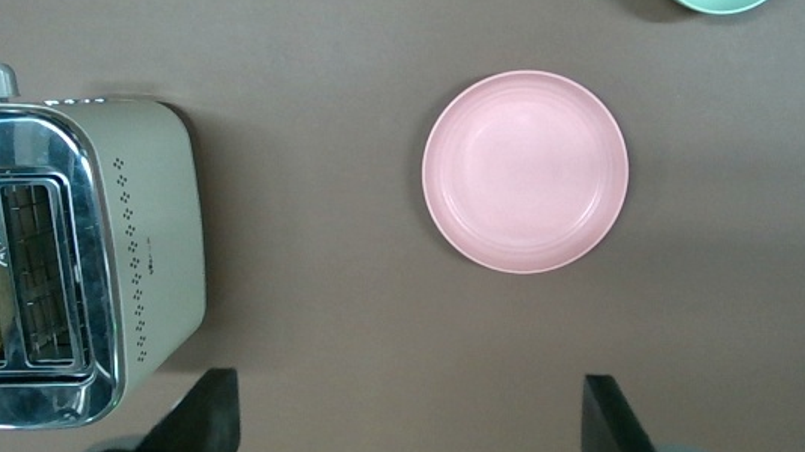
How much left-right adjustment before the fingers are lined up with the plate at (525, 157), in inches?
About 3.4 in right, I think.
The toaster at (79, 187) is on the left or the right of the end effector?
Hmm, left.
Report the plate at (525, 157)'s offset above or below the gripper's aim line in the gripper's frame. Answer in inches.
Go 2.1 in up.
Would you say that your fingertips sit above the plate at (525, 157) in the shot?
No.
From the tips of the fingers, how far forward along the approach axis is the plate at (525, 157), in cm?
42.7 cm forward.
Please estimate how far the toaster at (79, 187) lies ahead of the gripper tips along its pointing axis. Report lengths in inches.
Estimated 10.2 in.
